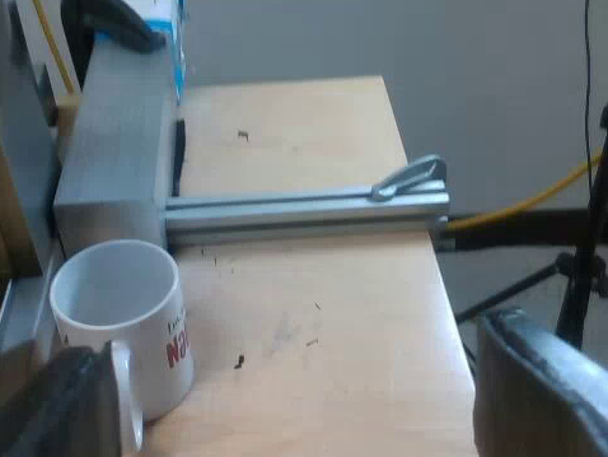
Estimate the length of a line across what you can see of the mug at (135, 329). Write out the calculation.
True span ~ 7.7 cm
Endpoints: (62, 342), (184, 322)
Apparent span = sqrt((184 - 62)**2 + (342 - 322)**2) = 124 px
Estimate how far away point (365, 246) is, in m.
0.661
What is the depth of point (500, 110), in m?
1.584
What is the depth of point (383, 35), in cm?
147.7
